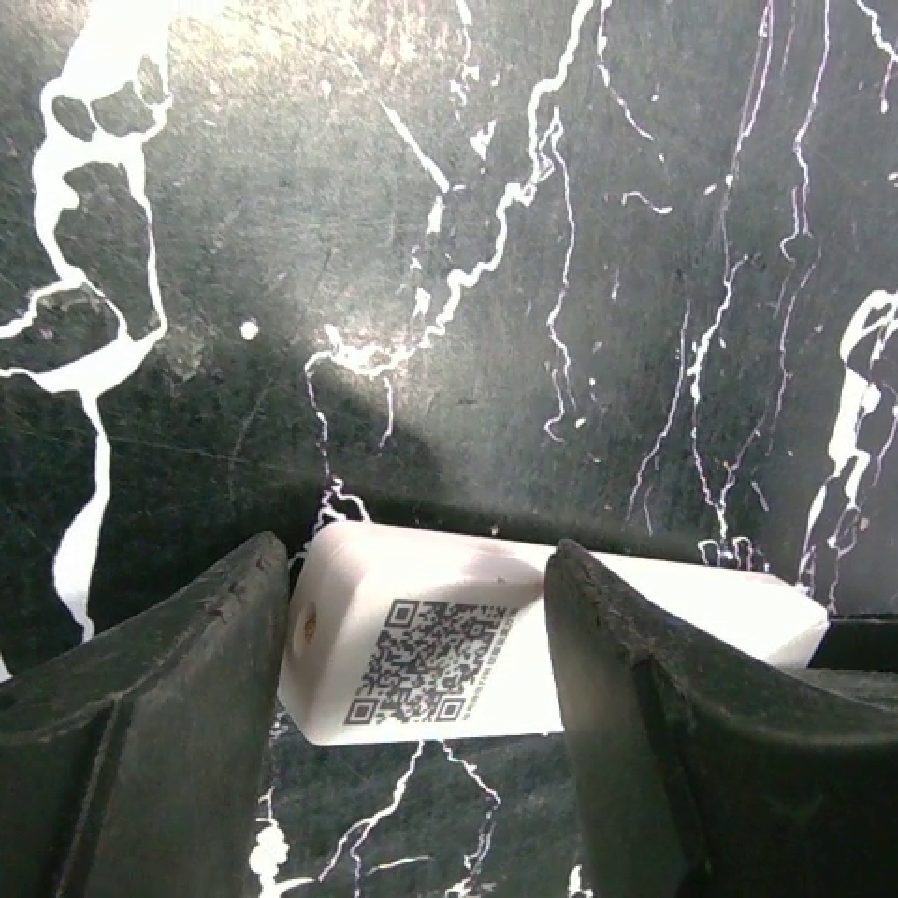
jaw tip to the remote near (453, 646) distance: 18 mm
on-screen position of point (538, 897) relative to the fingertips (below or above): below
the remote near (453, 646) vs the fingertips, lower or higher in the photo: lower
